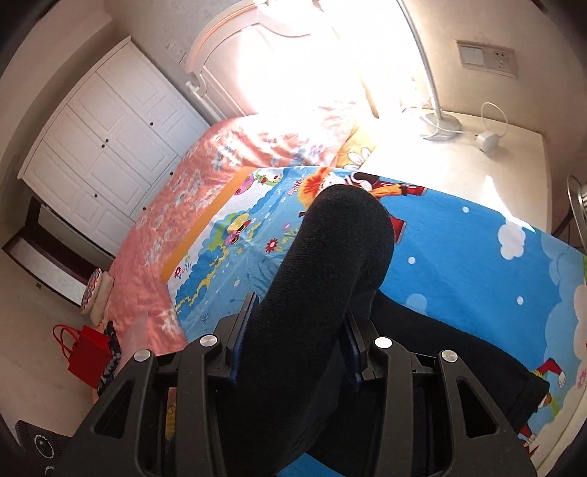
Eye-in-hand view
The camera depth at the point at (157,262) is 96.1 cm.
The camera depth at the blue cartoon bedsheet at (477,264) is 27.3 cm.
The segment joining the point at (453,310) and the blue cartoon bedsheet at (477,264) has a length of 8.6 cm.
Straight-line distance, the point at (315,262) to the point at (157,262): 110.4 cm.
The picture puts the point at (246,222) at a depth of 68.6 cm.
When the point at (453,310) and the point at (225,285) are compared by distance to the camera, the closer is the point at (453,310).
